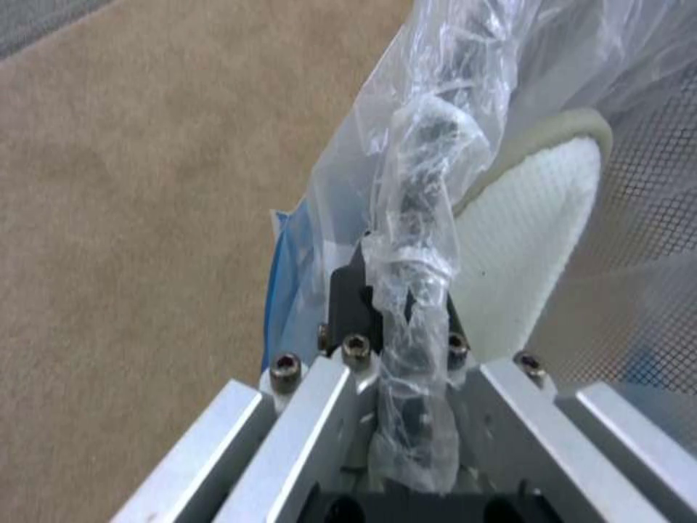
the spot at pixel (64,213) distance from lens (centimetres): 44.1
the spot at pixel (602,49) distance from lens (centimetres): 14.0
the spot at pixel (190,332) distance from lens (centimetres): 43.6
